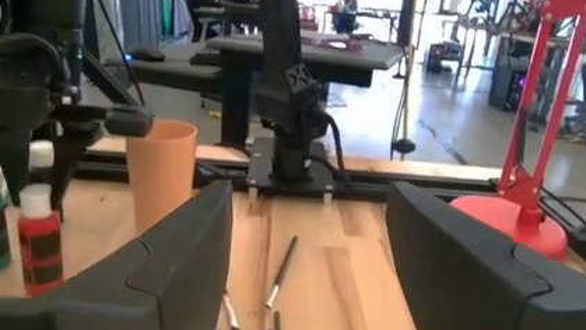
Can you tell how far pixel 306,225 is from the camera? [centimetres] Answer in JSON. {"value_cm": 58.0}
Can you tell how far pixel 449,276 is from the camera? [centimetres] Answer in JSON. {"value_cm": 7.8}
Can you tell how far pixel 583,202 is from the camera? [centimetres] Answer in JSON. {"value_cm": 279.1}
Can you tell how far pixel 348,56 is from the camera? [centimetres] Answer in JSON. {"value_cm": 104.7}
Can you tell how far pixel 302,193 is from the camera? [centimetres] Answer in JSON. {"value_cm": 64.6}
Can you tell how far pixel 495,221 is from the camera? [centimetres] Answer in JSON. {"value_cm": 58.0}
